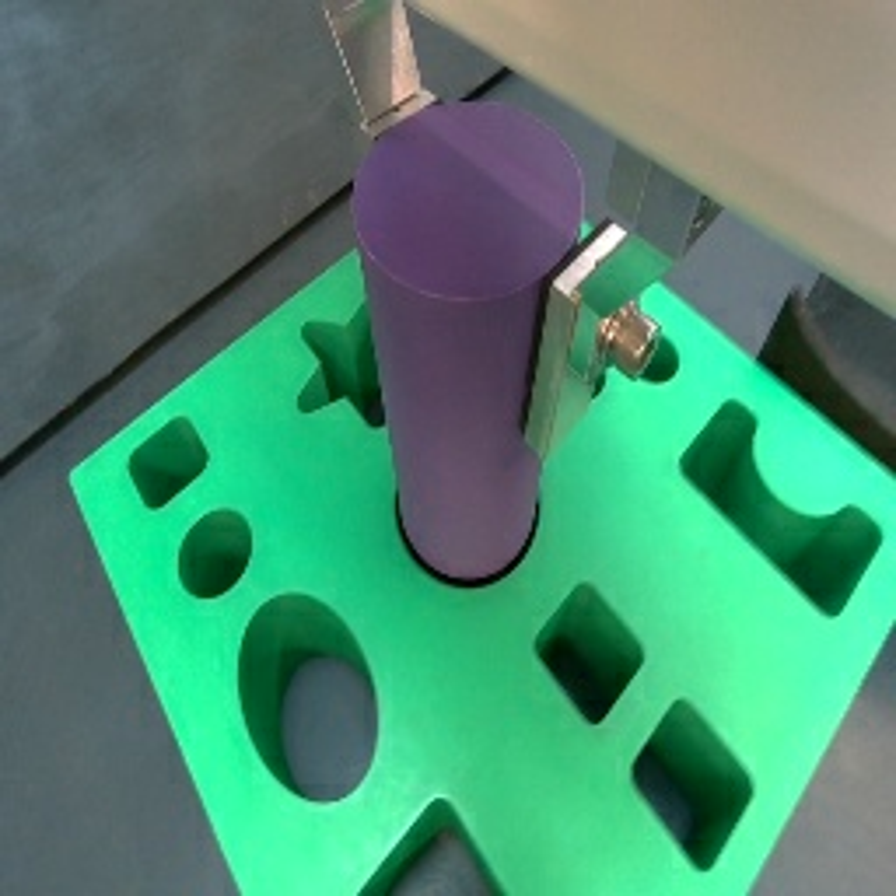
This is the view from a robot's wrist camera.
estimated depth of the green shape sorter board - 0.18 metres
